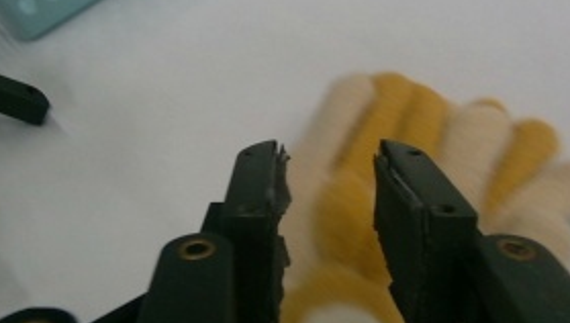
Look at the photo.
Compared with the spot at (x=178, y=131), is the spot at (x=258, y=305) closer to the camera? Yes.
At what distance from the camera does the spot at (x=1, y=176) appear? 223 mm.
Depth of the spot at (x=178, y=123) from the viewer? 226 mm.
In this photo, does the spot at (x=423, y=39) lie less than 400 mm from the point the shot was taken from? Yes.
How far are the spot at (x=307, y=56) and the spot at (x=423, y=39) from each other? 63 mm.
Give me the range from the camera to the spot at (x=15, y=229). 207 mm.
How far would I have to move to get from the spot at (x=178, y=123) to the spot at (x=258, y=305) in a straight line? 163 mm.
